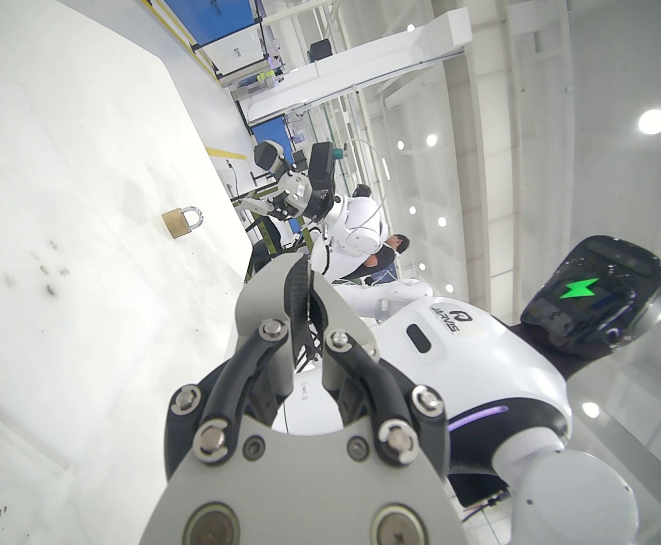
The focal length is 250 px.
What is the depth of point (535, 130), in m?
2.758
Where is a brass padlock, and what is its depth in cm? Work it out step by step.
Position in the image: (175, 220)
Opposite edges: (179, 208), (189, 233)
Size in pixels = sqrt((189 - 179)^2 + (233 - 208)^2) = 27 px
True size ≈ 4.3 cm
Depth = focal length * true size / size in pixels = 250 * 4.3 / 27 = 39.8 cm
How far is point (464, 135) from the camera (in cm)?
349.6
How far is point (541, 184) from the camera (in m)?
2.934
